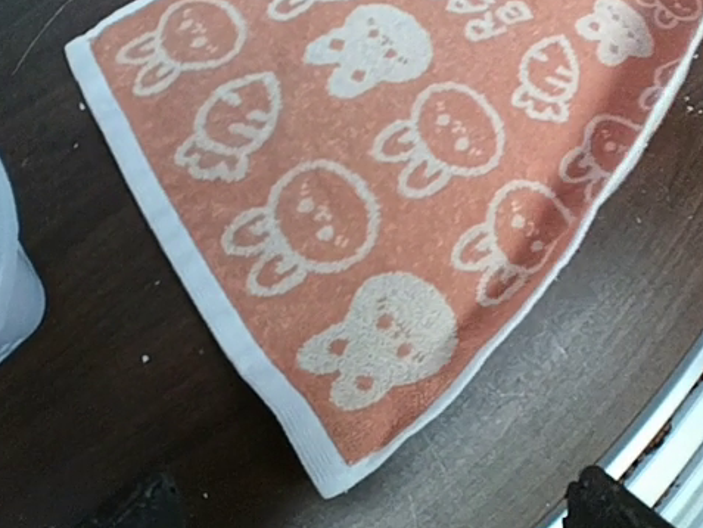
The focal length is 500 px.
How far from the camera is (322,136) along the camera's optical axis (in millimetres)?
220

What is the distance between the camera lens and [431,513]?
0.635ft

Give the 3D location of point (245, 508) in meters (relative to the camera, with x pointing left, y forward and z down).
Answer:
(0.044, 0.186, 0.101)

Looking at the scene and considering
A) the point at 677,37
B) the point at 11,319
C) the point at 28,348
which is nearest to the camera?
the point at 11,319

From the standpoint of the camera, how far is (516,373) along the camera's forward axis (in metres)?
0.210

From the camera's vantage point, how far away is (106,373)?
0.190 metres

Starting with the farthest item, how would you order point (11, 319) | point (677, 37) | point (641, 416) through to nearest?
point (677, 37) → point (641, 416) → point (11, 319)

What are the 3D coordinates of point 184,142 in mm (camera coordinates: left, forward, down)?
(76, 212, -55)

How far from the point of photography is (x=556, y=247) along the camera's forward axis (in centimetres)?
22.3

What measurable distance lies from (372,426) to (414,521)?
0.167 feet

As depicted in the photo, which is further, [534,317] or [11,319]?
[534,317]

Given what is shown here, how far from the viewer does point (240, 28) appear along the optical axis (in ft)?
0.747

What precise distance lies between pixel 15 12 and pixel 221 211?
0.617 ft

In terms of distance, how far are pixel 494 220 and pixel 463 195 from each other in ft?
0.061

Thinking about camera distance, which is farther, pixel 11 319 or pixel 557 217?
pixel 557 217

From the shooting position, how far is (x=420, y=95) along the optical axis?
230 mm

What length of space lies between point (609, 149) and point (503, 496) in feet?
0.608

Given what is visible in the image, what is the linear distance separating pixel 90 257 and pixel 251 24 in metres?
0.138

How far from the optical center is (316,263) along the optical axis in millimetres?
208

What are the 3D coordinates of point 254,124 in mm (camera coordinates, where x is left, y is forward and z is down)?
(45, 218, -63)

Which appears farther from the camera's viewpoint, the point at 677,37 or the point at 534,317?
the point at 677,37

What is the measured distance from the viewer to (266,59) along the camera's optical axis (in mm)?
226

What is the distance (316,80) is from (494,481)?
20.2cm
